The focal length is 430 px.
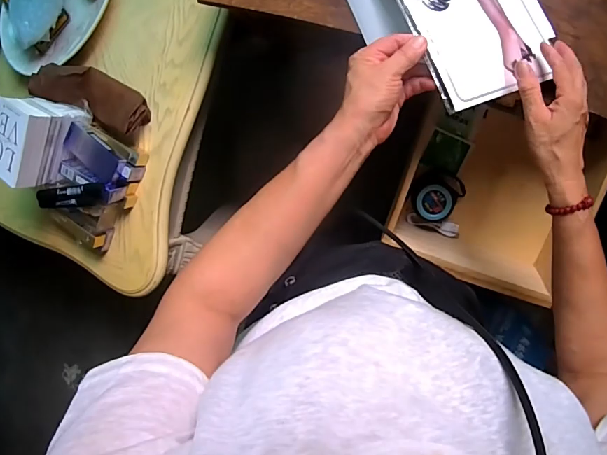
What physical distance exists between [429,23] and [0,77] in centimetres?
82.0

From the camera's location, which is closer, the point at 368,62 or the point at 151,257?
the point at 368,62

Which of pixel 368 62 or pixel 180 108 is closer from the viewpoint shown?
pixel 368 62

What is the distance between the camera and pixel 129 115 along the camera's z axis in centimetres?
57.7

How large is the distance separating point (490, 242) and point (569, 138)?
1.001 ft

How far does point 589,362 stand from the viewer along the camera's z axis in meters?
0.322

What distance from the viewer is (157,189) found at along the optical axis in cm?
63.3

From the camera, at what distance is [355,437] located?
0.208m

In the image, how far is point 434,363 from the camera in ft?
0.861

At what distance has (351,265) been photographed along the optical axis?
414 mm

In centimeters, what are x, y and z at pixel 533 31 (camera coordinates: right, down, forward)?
(24.5, -20.7, 37.8)

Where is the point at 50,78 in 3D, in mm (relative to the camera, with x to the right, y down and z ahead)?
(-417, -231, 584)

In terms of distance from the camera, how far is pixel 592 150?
488 millimetres

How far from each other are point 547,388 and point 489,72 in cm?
28.6

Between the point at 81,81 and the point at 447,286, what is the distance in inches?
23.89

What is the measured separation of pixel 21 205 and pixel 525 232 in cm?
90.5

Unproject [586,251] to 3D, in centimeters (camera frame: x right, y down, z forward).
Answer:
(25.0, 2.6, 32.4)

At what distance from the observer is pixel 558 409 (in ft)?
0.708

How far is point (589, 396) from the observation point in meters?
0.291

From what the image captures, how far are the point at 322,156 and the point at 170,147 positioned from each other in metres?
0.343
